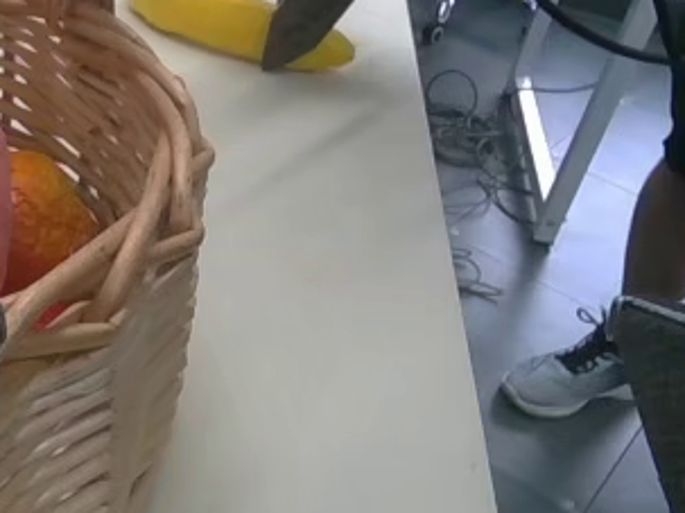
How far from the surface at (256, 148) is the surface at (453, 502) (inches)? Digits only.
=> 7.9
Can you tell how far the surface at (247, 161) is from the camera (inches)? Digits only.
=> 15.8
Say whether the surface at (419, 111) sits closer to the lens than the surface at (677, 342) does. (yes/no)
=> no
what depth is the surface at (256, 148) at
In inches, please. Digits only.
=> 16.3
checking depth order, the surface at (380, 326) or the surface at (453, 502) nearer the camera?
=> surface at (453, 502)
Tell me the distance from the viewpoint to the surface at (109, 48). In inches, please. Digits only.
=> 9.0
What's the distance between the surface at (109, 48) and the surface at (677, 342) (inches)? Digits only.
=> 6.9
